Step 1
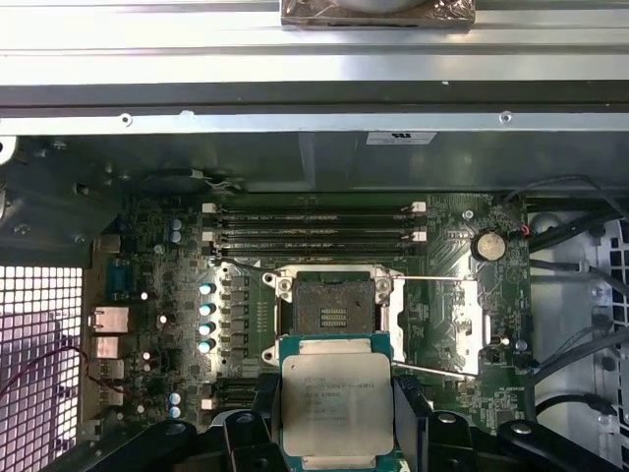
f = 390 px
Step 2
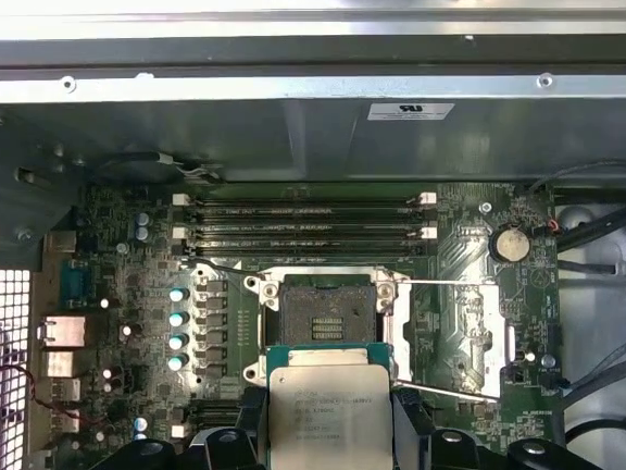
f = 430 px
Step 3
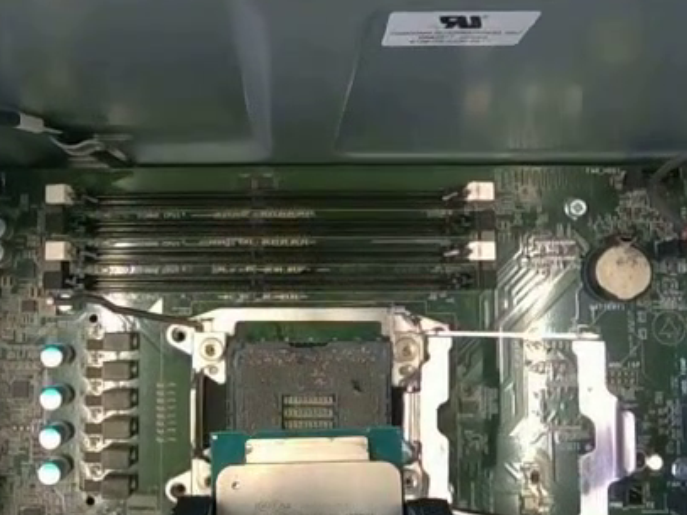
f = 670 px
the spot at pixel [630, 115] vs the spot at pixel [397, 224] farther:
The spot at pixel [397, 224]
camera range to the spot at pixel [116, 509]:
23.2 centimetres
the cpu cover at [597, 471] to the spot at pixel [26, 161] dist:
21.6 centimetres
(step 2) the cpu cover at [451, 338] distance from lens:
26.4 centimetres
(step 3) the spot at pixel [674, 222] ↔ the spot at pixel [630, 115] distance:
6.8 centimetres
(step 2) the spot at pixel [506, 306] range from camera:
26.7 centimetres
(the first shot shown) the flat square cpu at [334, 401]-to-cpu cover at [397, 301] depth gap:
12.4 centimetres
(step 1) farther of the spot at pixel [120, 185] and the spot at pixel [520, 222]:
The spot at pixel [520, 222]
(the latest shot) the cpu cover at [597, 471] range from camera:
20.4 centimetres
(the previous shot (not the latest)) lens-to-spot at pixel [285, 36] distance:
12.4 centimetres
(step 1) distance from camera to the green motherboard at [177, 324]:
28.4 centimetres
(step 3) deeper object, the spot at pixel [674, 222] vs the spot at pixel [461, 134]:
The spot at pixel [674, 222]
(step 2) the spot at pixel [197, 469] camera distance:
10.4 centimetres
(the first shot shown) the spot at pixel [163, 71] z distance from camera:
31.3 centimetres
